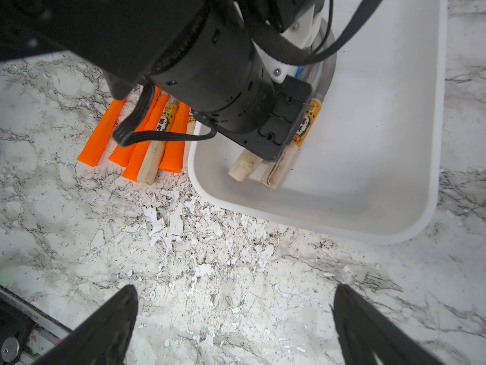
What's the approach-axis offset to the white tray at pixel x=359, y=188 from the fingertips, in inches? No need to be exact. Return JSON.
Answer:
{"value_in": 7}
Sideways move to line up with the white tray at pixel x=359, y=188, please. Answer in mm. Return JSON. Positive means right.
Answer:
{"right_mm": 164}
